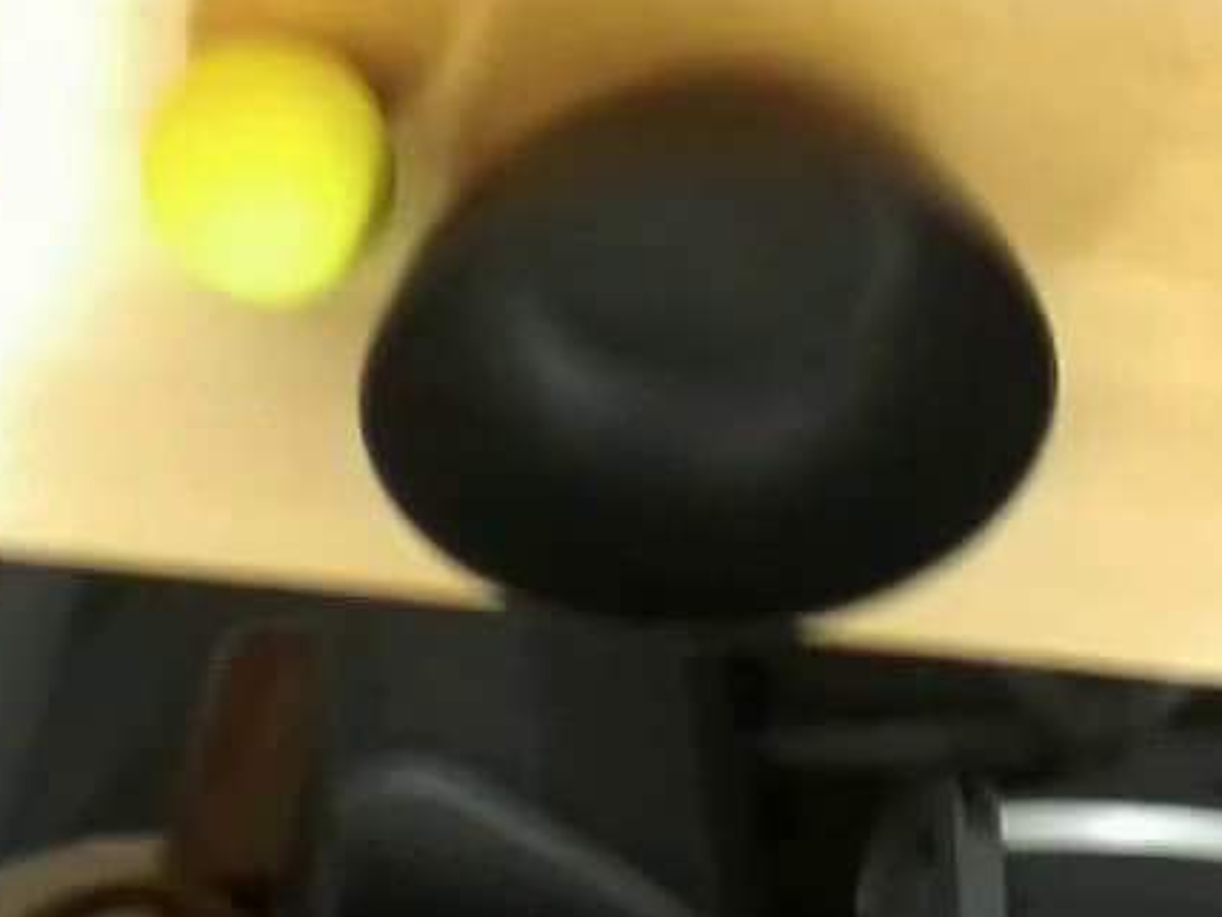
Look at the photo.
[request] Find the depth of the yellow ball near (272, 144). I need it in cm.
[reply] 50.8
[request] Let me know the depth of the black bowl near (718, 338). I need it in cm.
[reply] 55.2
[request] I'd like to know the width of the yellow ball near (272, 144). I need it in cm.
[reply] 5.9
